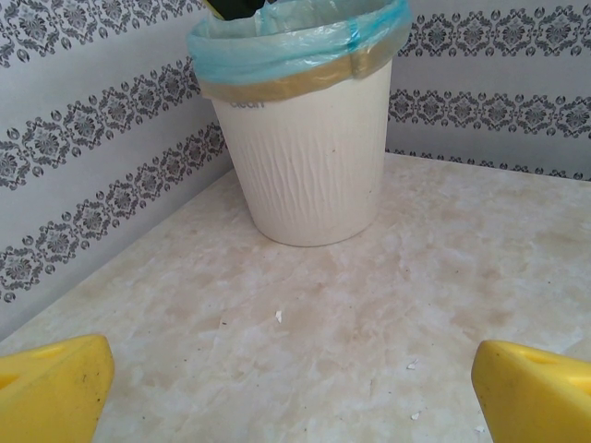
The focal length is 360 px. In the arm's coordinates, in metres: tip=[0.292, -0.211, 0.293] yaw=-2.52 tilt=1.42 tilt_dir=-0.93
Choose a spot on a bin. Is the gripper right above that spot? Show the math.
Bin: at (314, 157)
Where the gripper would land: below the picture
Error right in the picture ~ 0.012 m
Error up in the picture ~ 0.360 m
Picture right, in the arm's axes = (cos(yaw), sin(yaw)) = (cos(-2.52), sin(-2.52)) = (-0.813, -0.582)
Picture up, in the arm's axes = (-sin(yaw), cos(yaw)) = (0.582, -0.813)
Move = error right * picture right + error up * picture up = 0.012 * (-0.813, -0.582) + 0.360 * (0.582, -0.813) = (0.200, -0.300) m
Goal = tip + move = (0.292, -0.211) + (0.200, -0.300) = (0.492, -0.511) m
Length of the move = sqrt(0.200**2 + (-0.300)**2) = 0.361 m
Lined up (within 0.02 m)? 0.361 >= 0.02, so no
